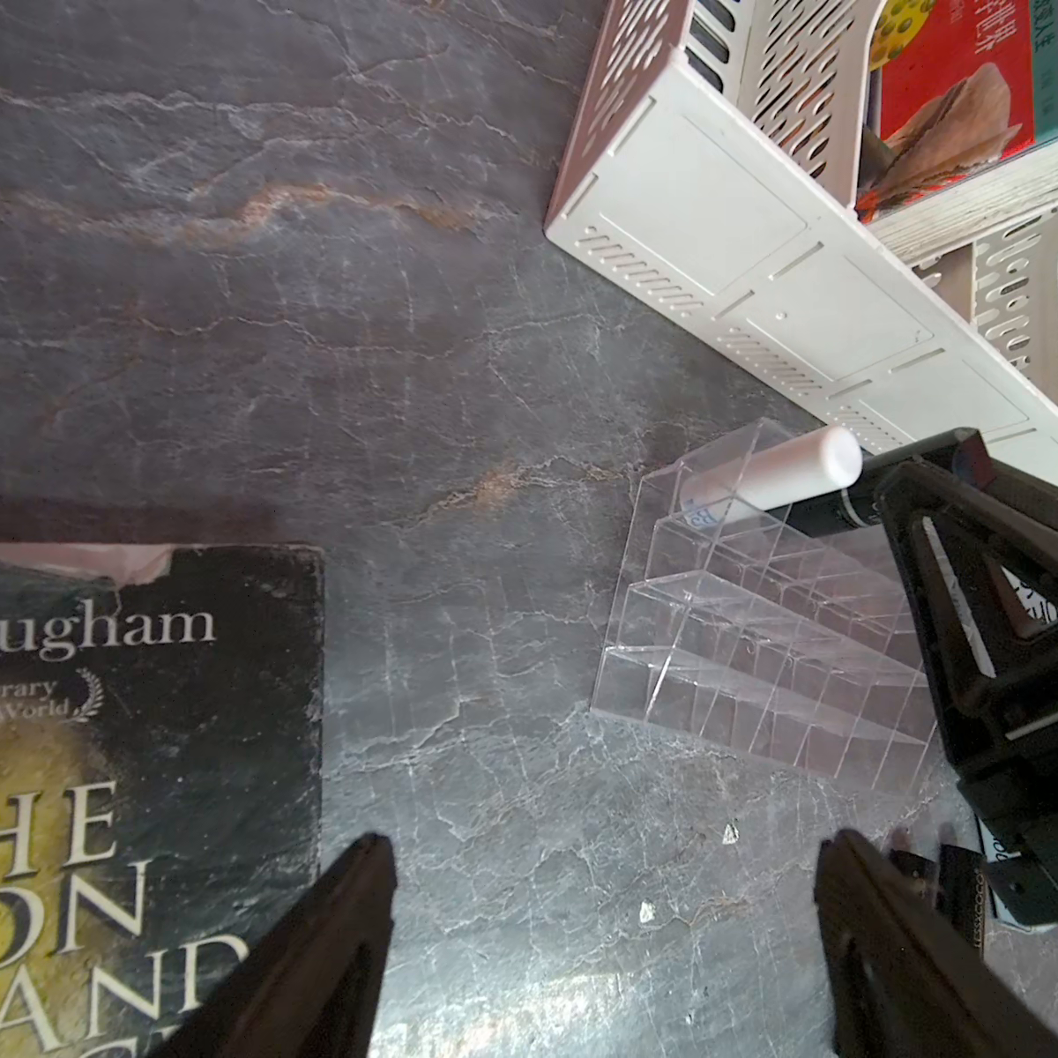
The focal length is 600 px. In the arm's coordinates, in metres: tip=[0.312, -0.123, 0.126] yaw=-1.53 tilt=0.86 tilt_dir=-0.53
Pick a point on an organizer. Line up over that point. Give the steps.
Organizer: pixel (763, 644)
Where the gripper would land: (414, 764)
Error right in the picture ≈ 0.152 m
Error up in the picture ≈ 0.038 m
Picture right, in the arm's axes = (cos(yaw), sin(yaw)) = (cos(-1.53), sin(-1.53)) = (0.041, -0.999)
Picture up, in the arm's axes = (-sin(yaw), cos(yaw)) = (0.999, 0.041)
Move = error right × picture right + error up × picture up = 0.152 × (0.041, -0.999) + 0.038 × (0.999, 0.041) = (0.044, -0.150) m
Goal = tip + move = (0.312, -0.123) + (0.044, -0.150) = (0.356, -0.273) m
Distance to move = √(0.044² + (-0.150)²) = 0.156 m
Lined up before the move (within 0.02 m)? 0.156 ≥ 0.02, so no
